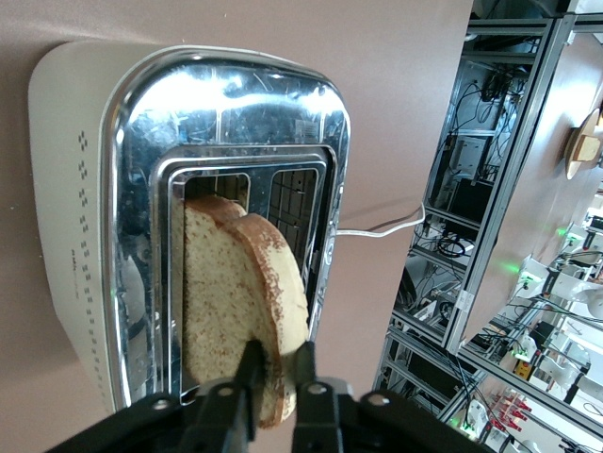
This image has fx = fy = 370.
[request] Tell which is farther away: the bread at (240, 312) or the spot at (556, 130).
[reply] the spot at (556, 130)
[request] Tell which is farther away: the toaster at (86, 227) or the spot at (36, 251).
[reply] the spot at (36, 251)
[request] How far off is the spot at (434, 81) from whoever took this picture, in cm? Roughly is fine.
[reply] 61 centimetres
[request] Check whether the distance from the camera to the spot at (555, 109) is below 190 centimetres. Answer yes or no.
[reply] yes
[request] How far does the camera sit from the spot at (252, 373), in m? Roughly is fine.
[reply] 0.13 metres
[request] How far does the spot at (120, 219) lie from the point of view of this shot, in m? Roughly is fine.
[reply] 0.15 metres
